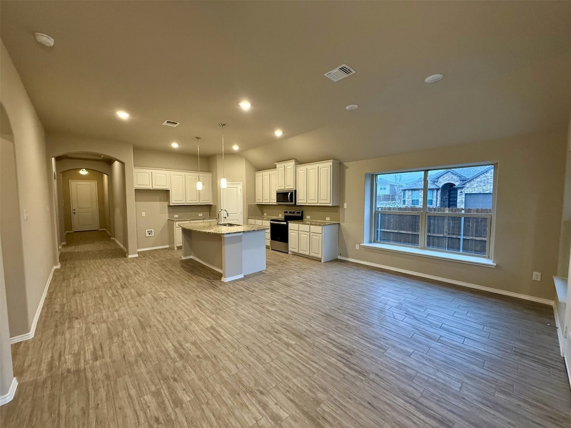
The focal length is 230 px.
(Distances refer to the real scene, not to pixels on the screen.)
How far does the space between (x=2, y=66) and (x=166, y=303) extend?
2.97 m

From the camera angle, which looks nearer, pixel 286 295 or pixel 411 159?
pixel 286 295

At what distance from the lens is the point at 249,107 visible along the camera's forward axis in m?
3.48

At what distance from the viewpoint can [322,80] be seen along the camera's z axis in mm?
2668

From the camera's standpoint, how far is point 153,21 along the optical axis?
1781mm

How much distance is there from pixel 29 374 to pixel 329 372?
2530 mm

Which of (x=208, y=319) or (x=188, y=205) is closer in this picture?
(x=208, y=319)

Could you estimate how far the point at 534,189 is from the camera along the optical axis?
328 centimetres

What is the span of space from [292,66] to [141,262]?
17.5 feet

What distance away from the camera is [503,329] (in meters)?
2.60

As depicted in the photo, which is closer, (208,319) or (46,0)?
(46,0)

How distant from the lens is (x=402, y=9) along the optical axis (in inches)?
65.1

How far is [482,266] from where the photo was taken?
3.72 m

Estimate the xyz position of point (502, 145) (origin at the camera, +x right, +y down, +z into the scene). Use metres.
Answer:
(3.32, -1.06, 3.52)

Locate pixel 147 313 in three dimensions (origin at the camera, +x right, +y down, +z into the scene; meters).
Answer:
(-1.80, 1.30, 2.99)

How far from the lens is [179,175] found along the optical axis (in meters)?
6.98

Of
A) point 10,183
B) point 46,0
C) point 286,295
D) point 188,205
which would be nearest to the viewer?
point 46,0

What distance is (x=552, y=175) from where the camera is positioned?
315 cm

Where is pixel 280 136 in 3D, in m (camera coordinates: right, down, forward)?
(-0.10, -1.71, 5.06)

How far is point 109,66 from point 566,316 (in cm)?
499

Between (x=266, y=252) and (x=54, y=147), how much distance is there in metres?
5.23

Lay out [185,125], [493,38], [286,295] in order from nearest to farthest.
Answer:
[493,38], [286,295], [185,125]

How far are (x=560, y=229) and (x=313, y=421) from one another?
13.1ft
